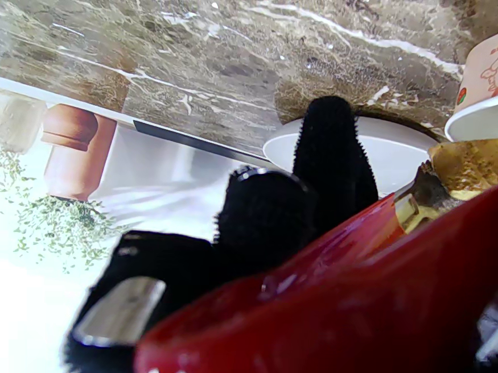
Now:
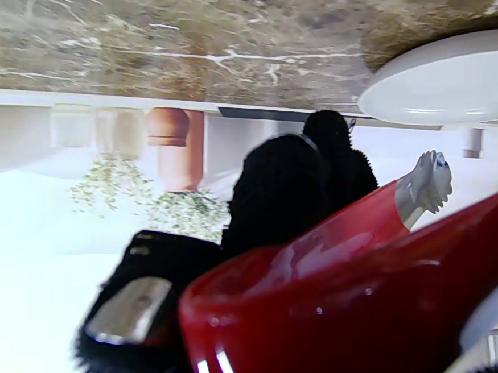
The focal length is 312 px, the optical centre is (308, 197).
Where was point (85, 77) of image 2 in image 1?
out of view
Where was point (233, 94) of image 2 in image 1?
[146, 112]
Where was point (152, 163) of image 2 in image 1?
[40, 161]
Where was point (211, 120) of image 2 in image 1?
[122, 131]
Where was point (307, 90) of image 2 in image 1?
[222, 127]
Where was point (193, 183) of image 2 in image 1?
[84, 192]
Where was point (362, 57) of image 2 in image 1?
[270, 111]
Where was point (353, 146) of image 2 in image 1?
hidden
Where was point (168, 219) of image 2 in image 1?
[42, 225]
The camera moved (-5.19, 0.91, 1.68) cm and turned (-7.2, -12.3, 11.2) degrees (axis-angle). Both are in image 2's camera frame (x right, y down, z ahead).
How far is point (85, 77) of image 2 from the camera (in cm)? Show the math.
In image 1: out of view, so can't triangulate
Estimated depth ≈ 42.6 cm
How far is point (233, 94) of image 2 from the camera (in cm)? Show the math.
In image 1: (146, 112)
Lens distortion: small
Without the rotation = (146, 112) rotated by (7.2, 12.3, -11.2) degrees = (203, 104)
Parallax in x = 203 - 233 = -30 px
Pixels from centre = 203 - 308 = -105 px
Depth = (focal length * move right - pixels from centre * move ahead) / parallax = (312 * (-5.19) - (-105) * 1.68) / (-30) = (-1619.28 - (-176.4)) / (-30) = -1442.88 / (-30) = 48.1 cm
